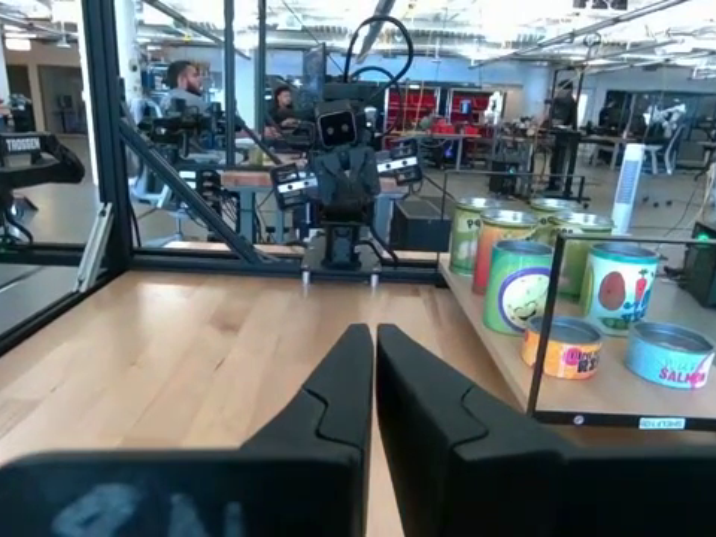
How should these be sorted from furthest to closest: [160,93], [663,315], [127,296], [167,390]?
1. [663,315]
2. [160,93]
3. [127,296]
4. [167,390]

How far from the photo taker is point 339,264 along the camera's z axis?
31.00 inches

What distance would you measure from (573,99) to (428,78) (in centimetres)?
147.2

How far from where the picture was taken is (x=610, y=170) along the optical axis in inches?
204.50

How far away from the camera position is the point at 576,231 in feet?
1.885

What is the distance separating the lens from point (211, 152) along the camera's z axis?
2.304 meters

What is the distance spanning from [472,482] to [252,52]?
4.306 m

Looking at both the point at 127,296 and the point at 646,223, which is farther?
the point at 646,223

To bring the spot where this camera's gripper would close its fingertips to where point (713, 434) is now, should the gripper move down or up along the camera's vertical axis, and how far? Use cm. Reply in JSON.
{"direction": "down", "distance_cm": 11.0}

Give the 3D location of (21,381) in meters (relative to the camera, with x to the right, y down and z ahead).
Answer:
(-0.326, 0.109, 0.446)

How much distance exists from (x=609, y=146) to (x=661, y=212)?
85.5cm

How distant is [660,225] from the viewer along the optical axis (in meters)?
4.687

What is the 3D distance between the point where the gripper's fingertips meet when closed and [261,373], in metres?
0.399

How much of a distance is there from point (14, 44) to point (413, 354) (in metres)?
5.522

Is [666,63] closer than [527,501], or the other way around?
[527,501]

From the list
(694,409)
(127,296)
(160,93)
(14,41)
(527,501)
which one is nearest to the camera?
(527,501)

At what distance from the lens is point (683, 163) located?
16.441 ft

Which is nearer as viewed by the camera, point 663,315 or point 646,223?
point 663,315

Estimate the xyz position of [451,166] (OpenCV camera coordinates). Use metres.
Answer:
(0.948, -1.052, 5.000)

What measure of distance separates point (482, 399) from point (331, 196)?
538mm

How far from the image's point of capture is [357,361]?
83mm

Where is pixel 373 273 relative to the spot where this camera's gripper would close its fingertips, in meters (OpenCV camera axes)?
(0.019, -0.010, 0.660)

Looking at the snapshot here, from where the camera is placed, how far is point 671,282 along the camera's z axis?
12.673 feet

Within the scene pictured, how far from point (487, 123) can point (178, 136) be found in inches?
145.68

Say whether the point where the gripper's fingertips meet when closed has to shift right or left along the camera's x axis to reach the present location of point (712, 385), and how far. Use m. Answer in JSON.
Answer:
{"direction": "right", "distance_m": 0.293}

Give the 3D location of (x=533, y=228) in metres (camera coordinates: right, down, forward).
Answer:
(0.203, -0.046, 0.570)

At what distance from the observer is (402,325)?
0.617 m
